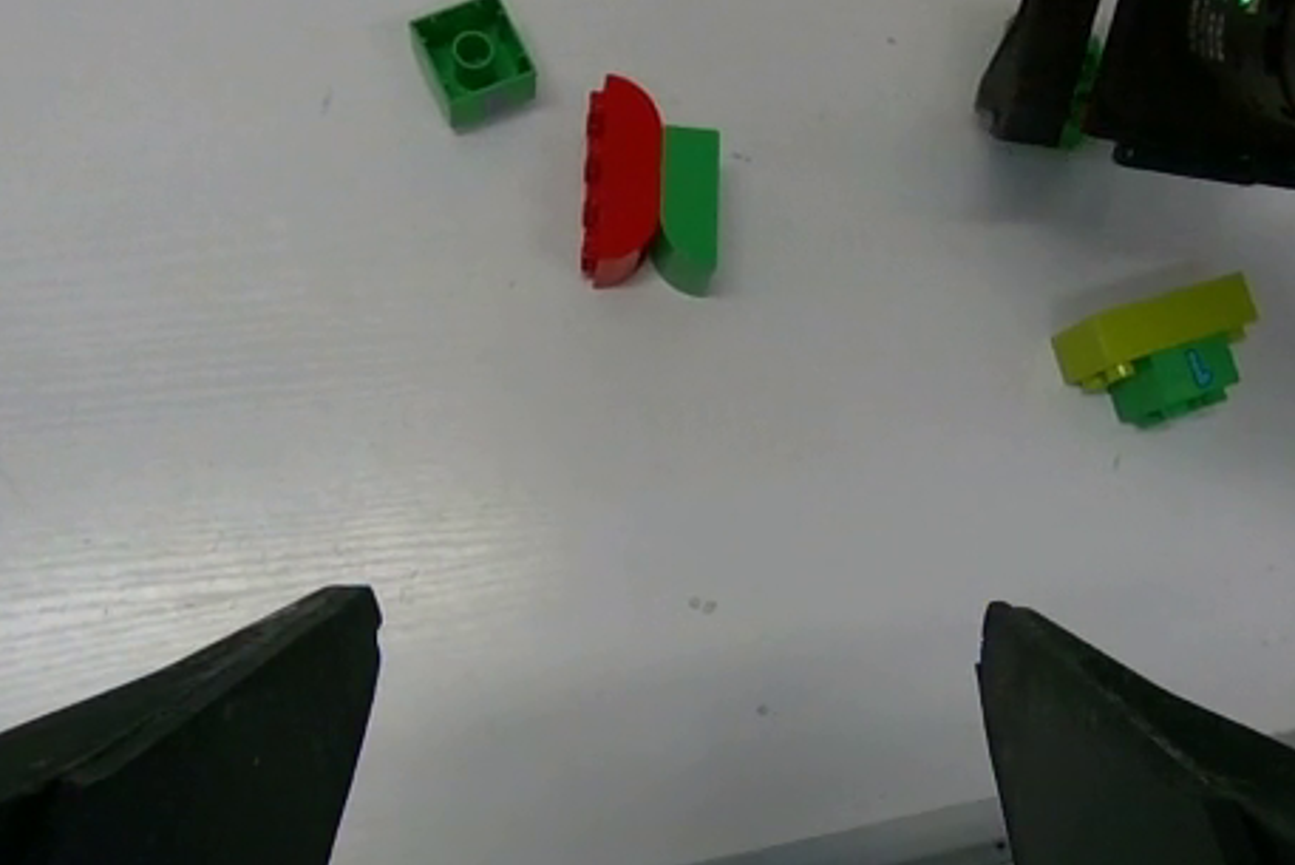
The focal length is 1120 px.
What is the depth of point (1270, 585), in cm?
41.8
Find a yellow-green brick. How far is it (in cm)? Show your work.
Pixel: (1098, 350)
Opposite edges: (1060, 367), (1248, 295)
Size in the image = √((1248 - 1060)² + (367 - 295)²) = 201 px
True size ≈ 7.0 cm
Distance from the camera = focal length · true size / size in the image = 1120 · 7.0 / 201 = 39.0 cm
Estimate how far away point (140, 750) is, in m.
0.090
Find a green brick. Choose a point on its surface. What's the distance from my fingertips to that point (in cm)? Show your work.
Where the fingertips would meet: at (671, 620), depth ≈ 14.9 cm
Green brick: at (468, 46), depth ≈ 36.8 cm
Ahead = object depth - fingertip depth = 36.8 - 14.9 = 21.9 cm
Right of the fingertips ≈ -7.6 cm
Down from the fingertips ≈ -16.5 cm
Total distance = √(ahead² + right² + down²) = √(21.9² + (-7.6)² + (-16.5)²) = 28.5 cm
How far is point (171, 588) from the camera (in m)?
0.345
